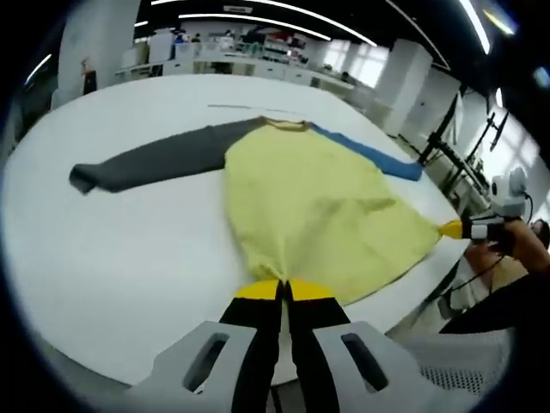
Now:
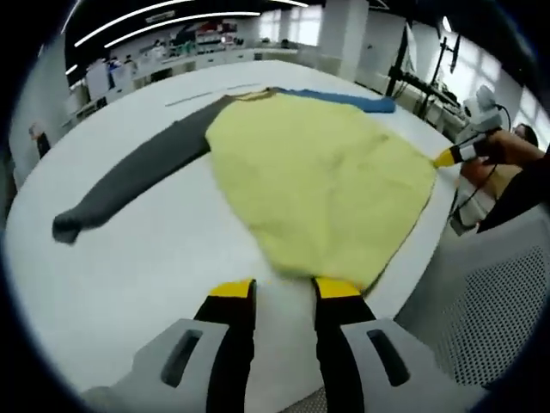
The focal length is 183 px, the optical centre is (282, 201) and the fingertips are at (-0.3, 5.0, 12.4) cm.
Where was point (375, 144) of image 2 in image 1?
[379, 205]
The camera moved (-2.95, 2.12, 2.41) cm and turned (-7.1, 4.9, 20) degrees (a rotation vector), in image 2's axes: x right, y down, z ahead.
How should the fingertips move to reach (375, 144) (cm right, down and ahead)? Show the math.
In image 1: (379, 205)
Lens distortion: too large to triangulate
Estimated depth ≈ 27.1 cm
Right of the camera ≈ 15.9 cm
Down from the camera ≈ -9.8 cm
Offset = (right, down, depth) - fingertips = (15.9, -9.8, 27.1) - (-0.3, 5.0, 12.4) = (16.2, -14.8, 14.7) cm
Between the fingers? no
